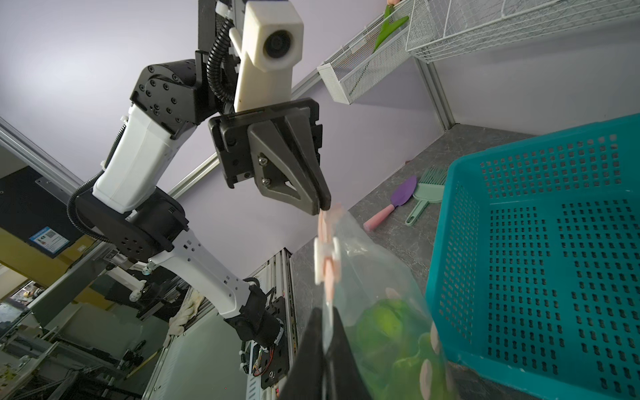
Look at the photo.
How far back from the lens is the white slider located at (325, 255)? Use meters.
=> The camera is 0.101 m from the white slider located at (325, 255).
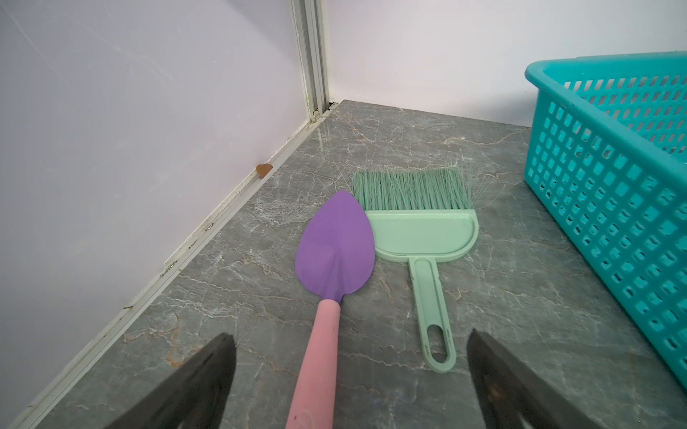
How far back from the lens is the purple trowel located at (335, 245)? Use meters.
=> The camera is 0.225 m from the purple trowel located at (335, 245).
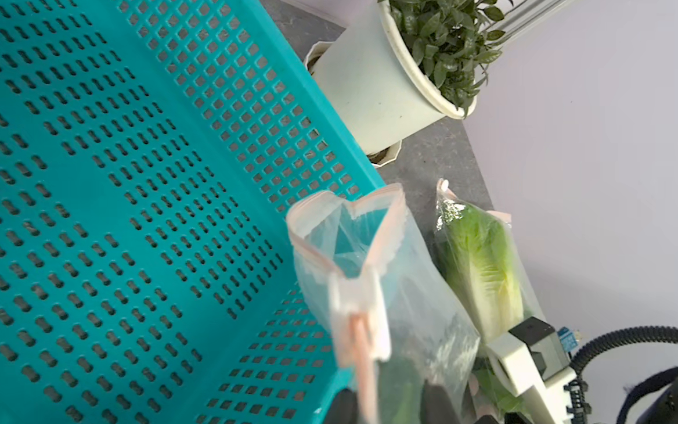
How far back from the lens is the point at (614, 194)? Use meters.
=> The camera is 0.631 m from the point at (614, 194).
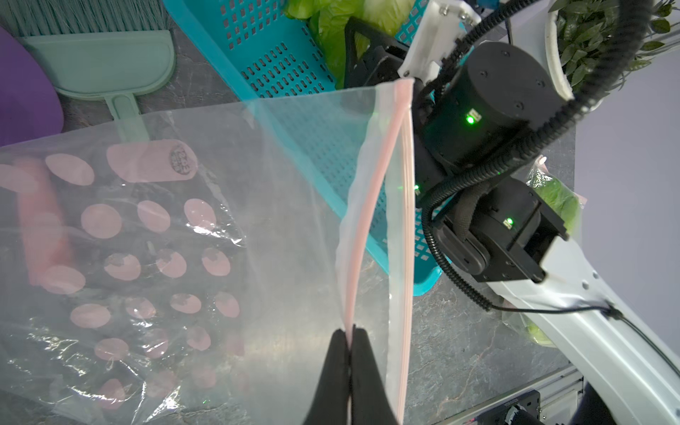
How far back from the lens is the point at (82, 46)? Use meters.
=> The camera is 0.219 m from the point at (82, 46).
